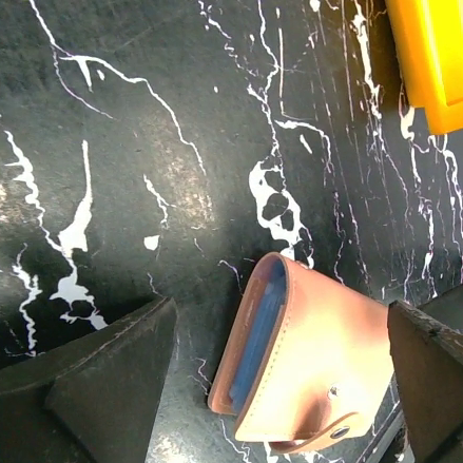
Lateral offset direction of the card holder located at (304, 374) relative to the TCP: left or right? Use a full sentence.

Measured against the claw, the card holder located at (304, 374) lies right.

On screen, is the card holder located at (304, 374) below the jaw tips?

Yes.

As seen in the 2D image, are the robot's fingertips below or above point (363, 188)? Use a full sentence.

In the 2D image, the robot's fingertips are below point (363, 188).

